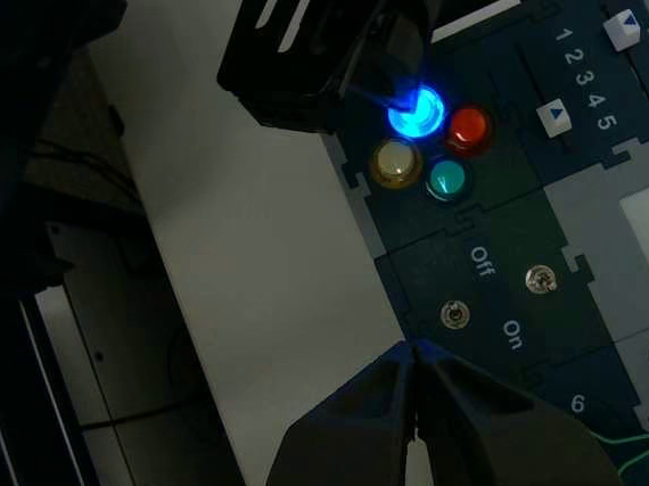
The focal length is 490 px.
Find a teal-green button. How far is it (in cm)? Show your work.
Pixel: (449, 176)
Endpoints: (441, 199), (453, 161)
Size in pixels = sqrt((453 - 441)**2 + (199 - 161)**2) = 40 px
Actual size ~ 2.3 cm
Distance = focal length * actual size / size in pixels = 490 * 2.3 / 40 = 28.2 cm
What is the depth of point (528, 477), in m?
0.070
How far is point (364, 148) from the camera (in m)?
0.297
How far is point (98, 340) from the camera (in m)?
0.473
